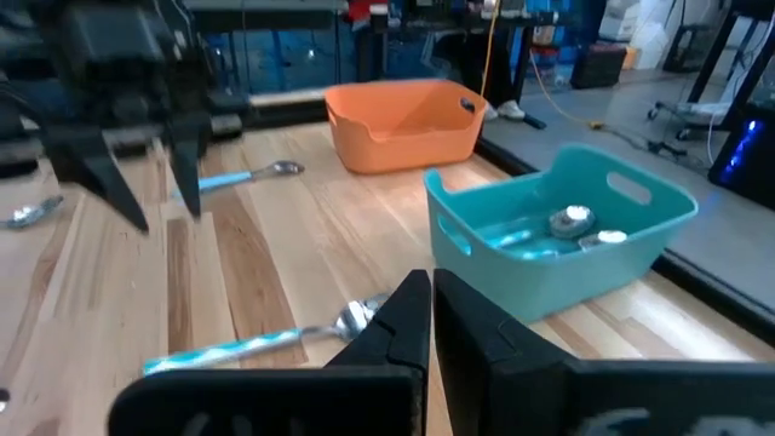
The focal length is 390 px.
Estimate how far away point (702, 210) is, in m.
2.15
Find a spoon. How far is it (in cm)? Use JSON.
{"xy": [359, 310], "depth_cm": 29.3}
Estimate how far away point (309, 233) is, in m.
0.40
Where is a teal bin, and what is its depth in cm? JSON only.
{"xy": [642, 206], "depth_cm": 35.9}
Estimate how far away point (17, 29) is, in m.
0.27
